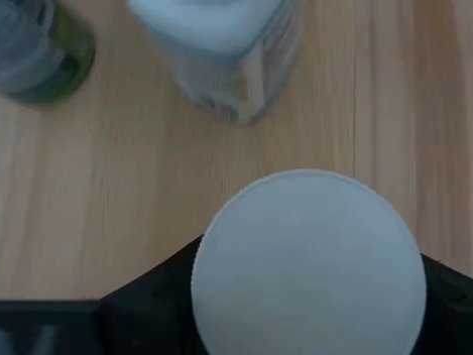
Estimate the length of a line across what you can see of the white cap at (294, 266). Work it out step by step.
Actual size: about 4.4 cm
Edge pixels: (194, 266), (422, 266)
Apparent size = 422 - 194 = 228 px
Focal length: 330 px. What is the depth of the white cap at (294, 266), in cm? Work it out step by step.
Distance = focal length * actual size / apparent size = 330 * 4.4 / 228 = 6.4 cm
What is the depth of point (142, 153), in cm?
15.0
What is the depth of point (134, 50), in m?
0.156
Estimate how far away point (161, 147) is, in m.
0.151
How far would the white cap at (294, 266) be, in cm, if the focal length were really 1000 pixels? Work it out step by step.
Distance = focal length * actual size / apparent size = 1000 * 4.4 / 228 = 19.3 cm
